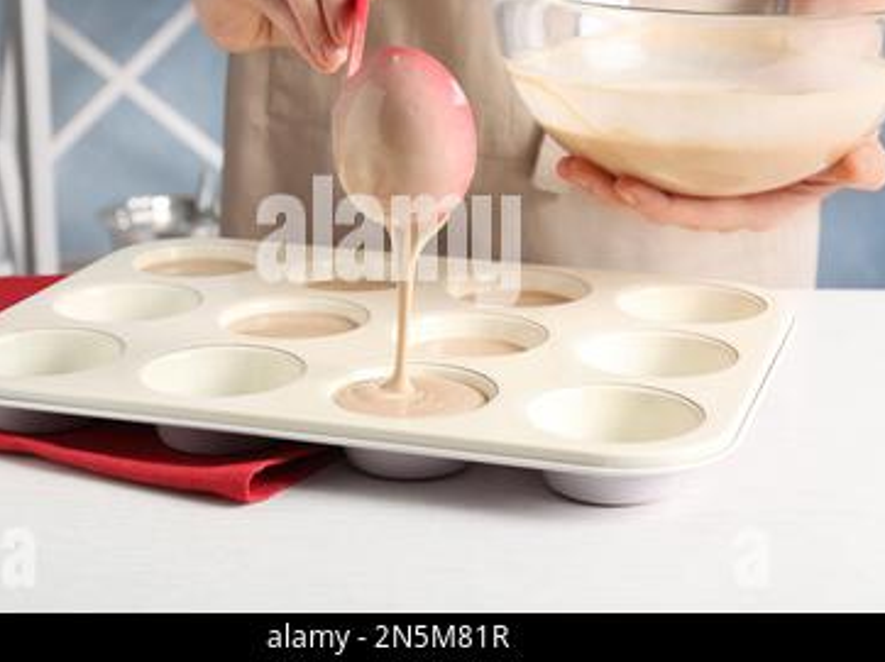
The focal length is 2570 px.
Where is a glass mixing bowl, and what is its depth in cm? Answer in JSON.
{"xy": [707, 64], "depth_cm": 114.8}
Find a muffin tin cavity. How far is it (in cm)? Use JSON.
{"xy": [614, 414], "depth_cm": 107.2}
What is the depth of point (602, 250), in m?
1.344
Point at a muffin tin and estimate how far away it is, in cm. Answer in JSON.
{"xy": [255, 387], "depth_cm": 111.2}
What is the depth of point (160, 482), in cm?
102.7
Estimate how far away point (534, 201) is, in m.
1.337
